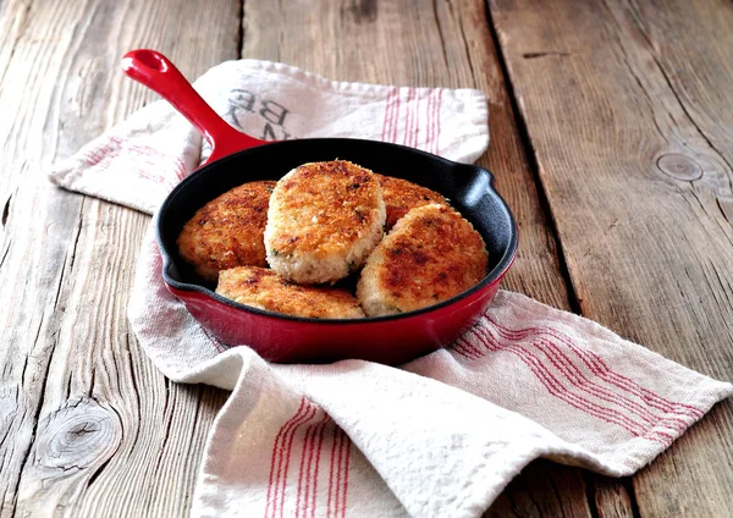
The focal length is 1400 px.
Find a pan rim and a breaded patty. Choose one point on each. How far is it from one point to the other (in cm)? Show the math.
Pan rim: pixel (341, 321), depth ≈ 70.6 cm
Breaded patty: pixel (286, 295), depth ≈ 72.8 cm
Difference in the image plane ≈ 3.2 cm
Depth difference = 72.8 - 70.6 = 2.2 cm
Straight-line distance = √(difference in the image plane² + depth difference²) = √(3.2² + 2.2²) = 3.9 cm
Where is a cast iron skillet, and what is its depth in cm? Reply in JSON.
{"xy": [281, 160], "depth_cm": 86.1}
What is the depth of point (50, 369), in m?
0.762
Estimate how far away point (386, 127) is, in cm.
100.1
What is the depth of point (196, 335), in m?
0.784
